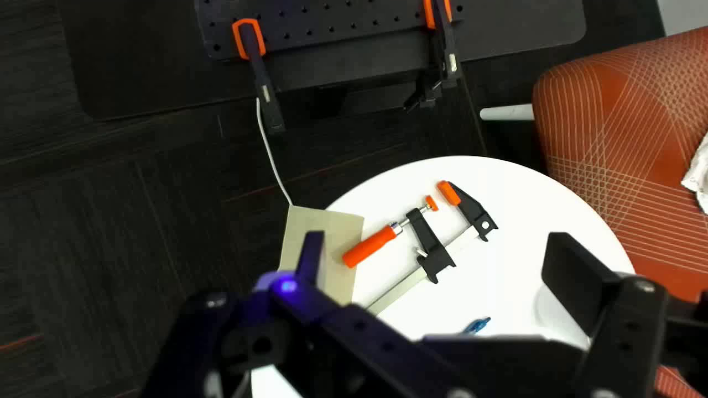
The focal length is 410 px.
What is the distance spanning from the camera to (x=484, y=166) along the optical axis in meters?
0.588

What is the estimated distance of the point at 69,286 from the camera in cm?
120.5

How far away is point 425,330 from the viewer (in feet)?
1.920

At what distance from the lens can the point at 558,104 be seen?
914mm

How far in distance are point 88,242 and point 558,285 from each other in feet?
4.520

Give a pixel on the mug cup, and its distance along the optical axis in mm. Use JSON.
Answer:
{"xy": [555, 315], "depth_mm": 547}

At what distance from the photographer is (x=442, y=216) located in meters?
0.581

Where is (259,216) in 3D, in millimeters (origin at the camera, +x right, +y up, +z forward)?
(-311, -53, 1286)

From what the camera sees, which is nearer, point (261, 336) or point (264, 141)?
point (261, 336)

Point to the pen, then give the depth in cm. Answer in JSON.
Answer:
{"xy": [478, 325], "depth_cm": 58.5}

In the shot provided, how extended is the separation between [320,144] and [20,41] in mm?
911

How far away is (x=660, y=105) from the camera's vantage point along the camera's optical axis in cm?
92.0

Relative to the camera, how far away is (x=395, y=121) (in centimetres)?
137.0

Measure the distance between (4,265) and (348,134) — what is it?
1086 mm

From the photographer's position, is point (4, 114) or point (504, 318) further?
point (4, 114)

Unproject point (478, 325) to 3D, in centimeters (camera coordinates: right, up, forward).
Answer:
(17.4, -18.1, 58.5)

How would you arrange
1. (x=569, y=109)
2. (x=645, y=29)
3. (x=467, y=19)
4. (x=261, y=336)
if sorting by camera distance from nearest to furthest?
(x=261, y=336), (x=467, y=19), (x=569, y=109), (x=645, y=29)

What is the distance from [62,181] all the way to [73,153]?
8.7 centimetres

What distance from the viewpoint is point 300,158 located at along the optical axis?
1.325 m
